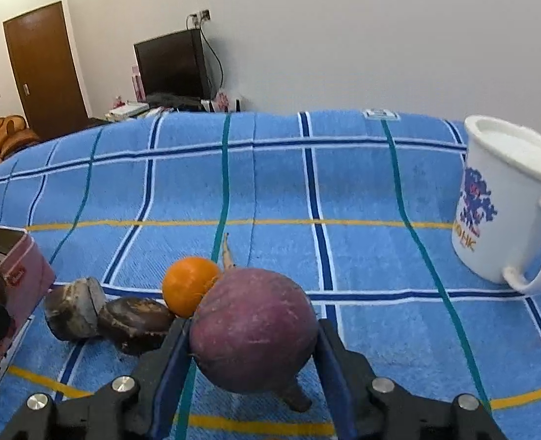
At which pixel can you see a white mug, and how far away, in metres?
[508, 200], 0.141 metres

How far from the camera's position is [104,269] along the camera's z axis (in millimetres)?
203

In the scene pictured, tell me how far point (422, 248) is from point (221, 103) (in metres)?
1.512

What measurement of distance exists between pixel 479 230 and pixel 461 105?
974mm

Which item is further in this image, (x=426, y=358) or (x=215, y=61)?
(x=215, y=61)

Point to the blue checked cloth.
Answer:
[297,186]

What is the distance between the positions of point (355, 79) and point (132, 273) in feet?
3.924

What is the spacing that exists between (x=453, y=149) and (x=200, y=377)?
0.931 ft

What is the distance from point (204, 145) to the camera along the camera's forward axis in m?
0.276

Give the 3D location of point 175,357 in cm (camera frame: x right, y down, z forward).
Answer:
(-3.1, 4.4, 8.7)

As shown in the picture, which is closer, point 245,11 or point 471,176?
point 471,176

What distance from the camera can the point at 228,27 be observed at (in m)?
1.394

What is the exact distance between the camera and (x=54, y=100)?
314.7 cm

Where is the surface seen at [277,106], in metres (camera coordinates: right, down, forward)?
(0.041, -0.580, 1.465)

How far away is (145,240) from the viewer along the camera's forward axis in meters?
0.231

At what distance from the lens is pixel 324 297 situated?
17.6 cm

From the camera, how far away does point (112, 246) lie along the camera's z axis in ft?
0.743

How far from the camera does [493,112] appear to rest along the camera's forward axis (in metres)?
0.781

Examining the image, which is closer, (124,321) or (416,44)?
(124,321)

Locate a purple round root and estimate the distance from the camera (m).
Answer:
(255, 328), 0.088 m
